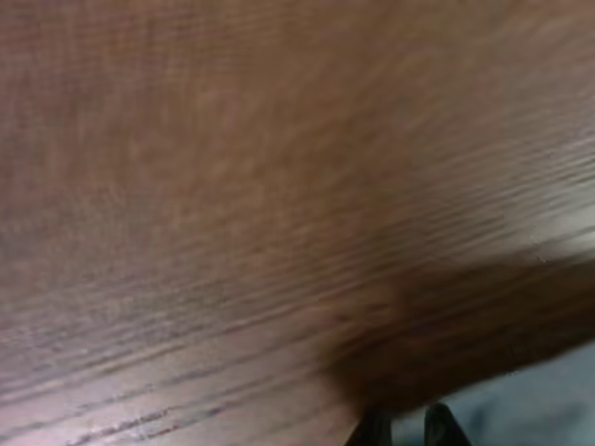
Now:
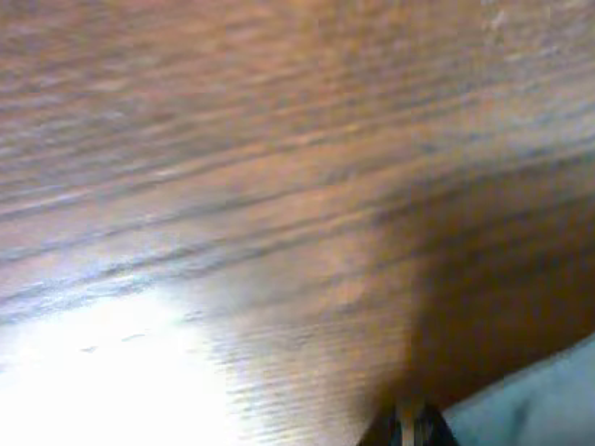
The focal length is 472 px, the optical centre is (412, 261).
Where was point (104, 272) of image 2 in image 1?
[76, 444]
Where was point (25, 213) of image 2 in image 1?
[7, 403]
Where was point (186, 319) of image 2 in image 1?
out of view
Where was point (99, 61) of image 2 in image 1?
[75, 281]
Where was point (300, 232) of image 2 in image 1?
[245, 392]
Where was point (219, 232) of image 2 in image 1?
[176, 400]
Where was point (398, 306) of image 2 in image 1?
[335, 443]
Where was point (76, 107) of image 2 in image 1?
[55, 317]
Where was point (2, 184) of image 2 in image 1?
out of view
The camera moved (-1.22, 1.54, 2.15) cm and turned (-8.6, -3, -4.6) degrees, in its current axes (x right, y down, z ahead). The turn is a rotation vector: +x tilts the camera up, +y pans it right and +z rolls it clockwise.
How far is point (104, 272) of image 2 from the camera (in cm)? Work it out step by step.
Same point in image 1: (76, 444)
Lens distortion: small
Without the rotation = (76, 444) rotated by (8.6, 3, 4.6) degrees = (115, 338)
Disparity in y = 338 - 272 = 66 px
Pixels from centre = 338 - 261 = 77 px
Depth = (focal length * move down - pixels from centre * move ahead) / disparity = (472 * 1.54 - 77 * 2.15) / 66 = (726.88 - 165.55) / 66 = 561.33 / 66 = 8.5 cm
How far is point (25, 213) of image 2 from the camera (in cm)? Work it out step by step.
Same point in image 1: (7, 403)
Lens distortion: too large to triangulate
Depth by eye ≈ 7.7 cm
